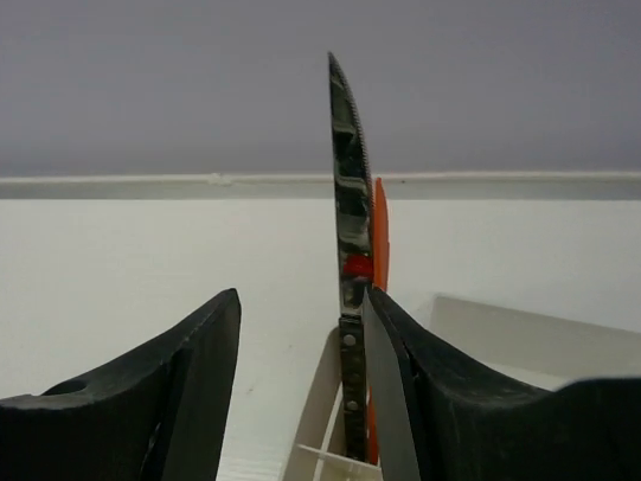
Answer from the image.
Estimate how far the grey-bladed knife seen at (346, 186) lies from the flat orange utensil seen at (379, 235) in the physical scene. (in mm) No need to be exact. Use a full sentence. The 3D distance between the flat orange utensil seen at (379, 235) and the grey-bladed knife seen at (346, 186) comes to 30 mm.
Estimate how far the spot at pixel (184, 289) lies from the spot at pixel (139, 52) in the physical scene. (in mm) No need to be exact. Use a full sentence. The 3D distance between the spot at pixel (139, 52) and the spot at pixel (184, 289) comes to 198 mm.
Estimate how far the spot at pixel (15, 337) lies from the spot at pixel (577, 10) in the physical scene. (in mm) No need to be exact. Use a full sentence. The 3D distance between the spot at pixel (577, 10) and the spot at pixel (15, 337) comes to 498 mm.
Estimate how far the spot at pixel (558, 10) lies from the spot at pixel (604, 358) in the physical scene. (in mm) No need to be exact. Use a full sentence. The 3D distance between the spot at pixel (604, 358) and the spot at pixel (558, 10) comes to 216 mm.
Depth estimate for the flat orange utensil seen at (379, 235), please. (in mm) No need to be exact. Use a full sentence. The flat orange utensil seen at (379, 235) lies at roughly 201 mm from the camera.
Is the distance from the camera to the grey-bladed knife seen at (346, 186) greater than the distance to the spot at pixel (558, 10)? No.
